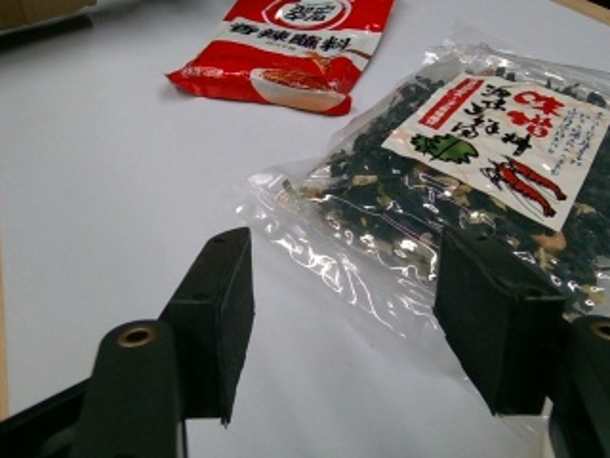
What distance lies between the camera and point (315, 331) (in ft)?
0.642

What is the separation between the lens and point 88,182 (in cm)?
27.1

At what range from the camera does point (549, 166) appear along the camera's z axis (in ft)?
0.727

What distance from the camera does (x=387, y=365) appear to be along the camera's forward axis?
7.21 inches

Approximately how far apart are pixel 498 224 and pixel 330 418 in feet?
0.388

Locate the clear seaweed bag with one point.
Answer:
(479,180)

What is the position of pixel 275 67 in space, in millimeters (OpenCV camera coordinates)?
(-23, -124, 319)

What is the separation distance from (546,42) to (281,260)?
0.312 metres

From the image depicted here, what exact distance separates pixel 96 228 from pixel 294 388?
15.2 cm

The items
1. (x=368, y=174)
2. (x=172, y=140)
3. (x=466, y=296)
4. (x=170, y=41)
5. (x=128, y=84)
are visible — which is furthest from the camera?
(x=170, y=41)

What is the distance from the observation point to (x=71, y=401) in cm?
6.4

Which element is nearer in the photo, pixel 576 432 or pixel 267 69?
pixel 576 432

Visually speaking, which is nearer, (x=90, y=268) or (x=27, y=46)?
(x=90, y=268)

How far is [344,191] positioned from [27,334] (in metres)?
0.174

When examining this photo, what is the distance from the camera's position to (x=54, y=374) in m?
0.190

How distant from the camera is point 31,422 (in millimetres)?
61

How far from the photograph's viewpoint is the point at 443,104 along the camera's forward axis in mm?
263

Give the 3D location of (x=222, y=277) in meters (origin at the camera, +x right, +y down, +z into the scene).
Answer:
(-0.016, 0.009, 0.079)
